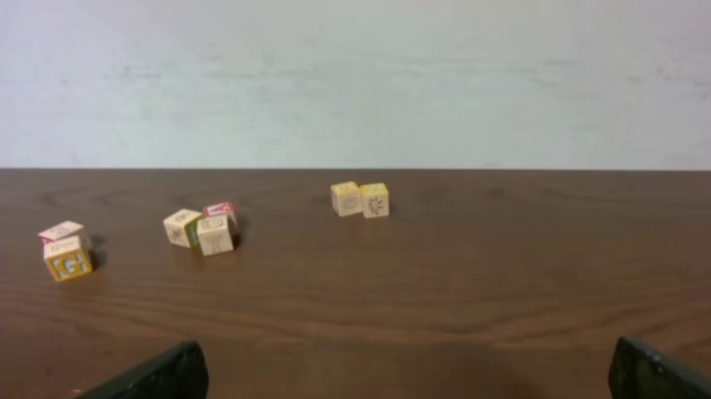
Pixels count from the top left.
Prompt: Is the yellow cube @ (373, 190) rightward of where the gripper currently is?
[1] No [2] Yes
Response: [1] No

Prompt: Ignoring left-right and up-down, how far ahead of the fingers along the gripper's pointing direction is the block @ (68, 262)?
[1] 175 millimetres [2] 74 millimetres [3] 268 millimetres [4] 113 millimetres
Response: [3] 268 millimetres

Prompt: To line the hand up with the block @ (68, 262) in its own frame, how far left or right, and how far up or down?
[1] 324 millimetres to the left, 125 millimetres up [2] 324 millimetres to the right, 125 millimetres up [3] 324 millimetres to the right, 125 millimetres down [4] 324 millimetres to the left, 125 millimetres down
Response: [4] 324 millimetres to the left, 125 millimetres down

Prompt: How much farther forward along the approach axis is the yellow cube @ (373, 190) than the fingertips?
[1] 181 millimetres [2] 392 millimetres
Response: [2] 392 millimetres

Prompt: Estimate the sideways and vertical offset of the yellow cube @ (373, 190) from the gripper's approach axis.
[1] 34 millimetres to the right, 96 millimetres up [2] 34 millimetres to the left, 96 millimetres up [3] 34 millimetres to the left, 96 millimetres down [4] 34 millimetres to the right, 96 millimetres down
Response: [3] 34 millimetres to the left, 96 millimetres down

